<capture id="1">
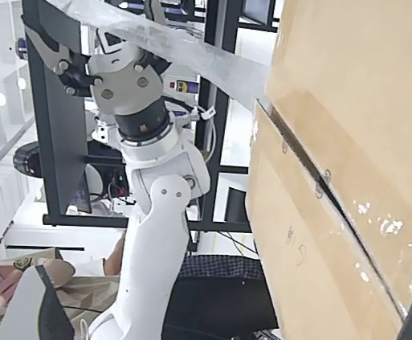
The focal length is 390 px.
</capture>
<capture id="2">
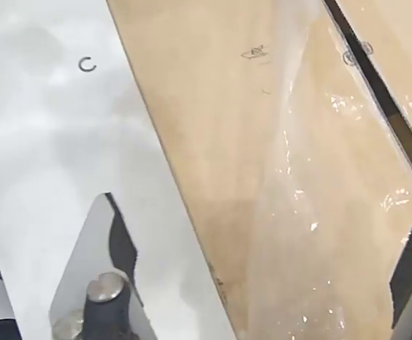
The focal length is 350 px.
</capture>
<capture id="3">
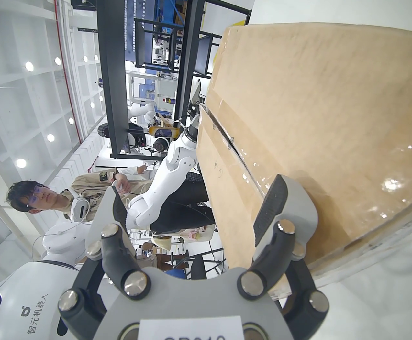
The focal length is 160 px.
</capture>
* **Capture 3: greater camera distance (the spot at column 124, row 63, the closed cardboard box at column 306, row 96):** The spot at column 124, row 63
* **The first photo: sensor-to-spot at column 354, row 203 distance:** 0.156m
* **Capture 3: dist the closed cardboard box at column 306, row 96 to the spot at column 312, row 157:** 0.041m
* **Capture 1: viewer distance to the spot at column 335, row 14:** 0.190m
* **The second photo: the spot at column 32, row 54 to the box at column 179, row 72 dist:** 0.266m
